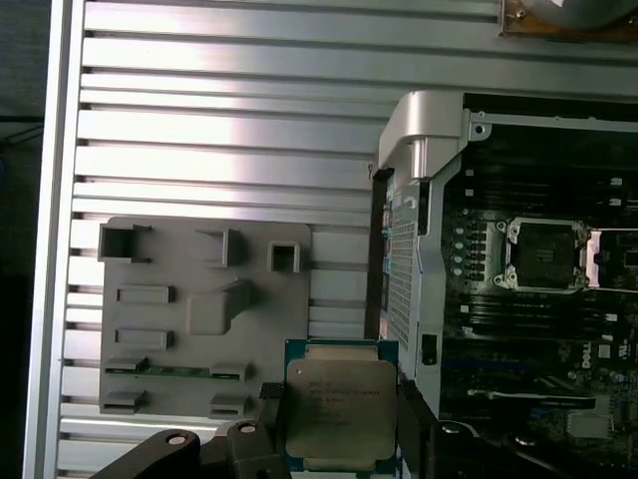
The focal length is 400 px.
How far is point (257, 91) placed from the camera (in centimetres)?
42.9

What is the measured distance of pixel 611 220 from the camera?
402 mm

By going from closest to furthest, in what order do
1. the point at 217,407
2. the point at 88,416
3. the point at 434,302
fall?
the point at 434,302
the point at 217,407
the point at 88,416

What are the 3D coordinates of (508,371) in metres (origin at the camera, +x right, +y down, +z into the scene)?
(0.187, 0.125, 0.383)

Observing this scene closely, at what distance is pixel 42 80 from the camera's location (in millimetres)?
1304

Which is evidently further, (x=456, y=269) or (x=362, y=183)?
(x=362, y=183)

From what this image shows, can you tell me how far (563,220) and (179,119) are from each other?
418 mm

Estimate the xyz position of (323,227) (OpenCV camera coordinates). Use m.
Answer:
(0.007, -0.018, 0.430)

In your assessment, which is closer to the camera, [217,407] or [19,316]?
[217,407]

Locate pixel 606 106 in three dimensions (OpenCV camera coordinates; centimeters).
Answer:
(18.9, -9.0, 25.5)

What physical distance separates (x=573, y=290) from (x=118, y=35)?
0.56 metres

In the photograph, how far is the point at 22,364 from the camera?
49.85 inches

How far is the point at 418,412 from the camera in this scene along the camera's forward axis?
128 millimetres

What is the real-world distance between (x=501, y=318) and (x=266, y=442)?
14.25 inches

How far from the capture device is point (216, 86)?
43.0 centimetres

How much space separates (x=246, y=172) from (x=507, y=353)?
33.1cm

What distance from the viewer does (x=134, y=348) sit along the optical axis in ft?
1.37

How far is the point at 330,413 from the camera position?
15.0cm

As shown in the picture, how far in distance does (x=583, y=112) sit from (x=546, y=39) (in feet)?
0.77

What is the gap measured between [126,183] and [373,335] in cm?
31.2

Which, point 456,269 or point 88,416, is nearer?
point 456,269

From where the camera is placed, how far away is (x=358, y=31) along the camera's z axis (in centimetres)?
43.0

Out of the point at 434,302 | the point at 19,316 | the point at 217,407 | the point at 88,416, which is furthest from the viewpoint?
the point at 19,316
